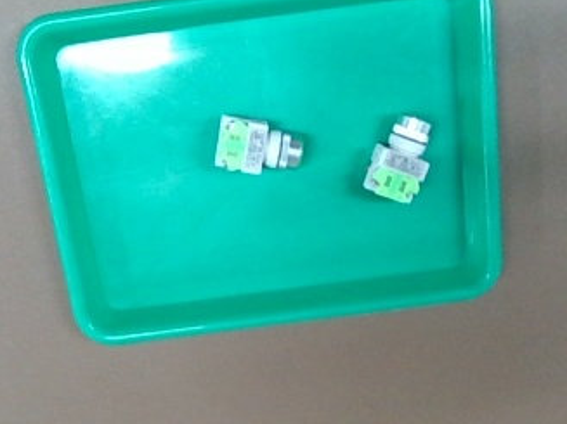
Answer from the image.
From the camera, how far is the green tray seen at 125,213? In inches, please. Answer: It's roughly 20.7 in from the lens.
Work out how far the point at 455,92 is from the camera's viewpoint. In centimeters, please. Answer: Looks like 51.7 cm.
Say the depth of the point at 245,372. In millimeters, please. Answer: That's 564 mm.
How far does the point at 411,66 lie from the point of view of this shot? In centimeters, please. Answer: Approximately 51.2 cm.
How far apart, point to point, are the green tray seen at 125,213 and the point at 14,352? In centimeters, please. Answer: About 15.4 cm.
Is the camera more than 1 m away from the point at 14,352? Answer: No.
